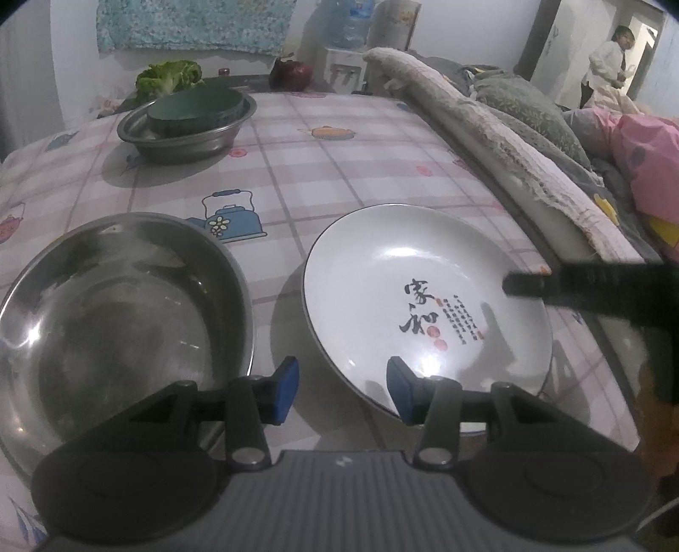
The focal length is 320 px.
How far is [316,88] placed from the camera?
0.657 m

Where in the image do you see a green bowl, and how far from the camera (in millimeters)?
(195,108), 315 millimeters

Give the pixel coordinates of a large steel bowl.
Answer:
(115, 314)

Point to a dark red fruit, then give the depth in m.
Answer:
(293, 72), 0.552 m

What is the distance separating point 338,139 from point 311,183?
0.394ft

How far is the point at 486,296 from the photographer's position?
0.224m

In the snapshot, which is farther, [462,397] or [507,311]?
[507,311]

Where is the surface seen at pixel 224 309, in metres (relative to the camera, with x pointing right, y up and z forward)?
(-0.070, -0.012, 0.179)

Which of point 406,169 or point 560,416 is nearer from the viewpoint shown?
point 560,416

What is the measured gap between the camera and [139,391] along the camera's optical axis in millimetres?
153

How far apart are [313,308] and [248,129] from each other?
31.4cm

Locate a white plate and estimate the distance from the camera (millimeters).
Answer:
(425, 293), 222 millimeters

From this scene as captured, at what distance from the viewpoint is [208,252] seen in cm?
19.0

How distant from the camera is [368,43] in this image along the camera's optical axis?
157.5cm

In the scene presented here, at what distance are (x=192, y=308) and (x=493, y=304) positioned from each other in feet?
0.705

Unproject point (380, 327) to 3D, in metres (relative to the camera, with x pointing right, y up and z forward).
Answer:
(0.024, -0.024, 0.198)

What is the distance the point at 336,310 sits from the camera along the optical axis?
18.8cm

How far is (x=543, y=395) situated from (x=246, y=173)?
340 mm

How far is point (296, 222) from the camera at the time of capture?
0.874 feet

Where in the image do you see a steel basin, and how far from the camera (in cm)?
(185, 150), 27.6 cm

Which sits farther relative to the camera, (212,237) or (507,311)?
(507,311)

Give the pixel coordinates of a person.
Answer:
[607, 72]

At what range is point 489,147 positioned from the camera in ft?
1.378
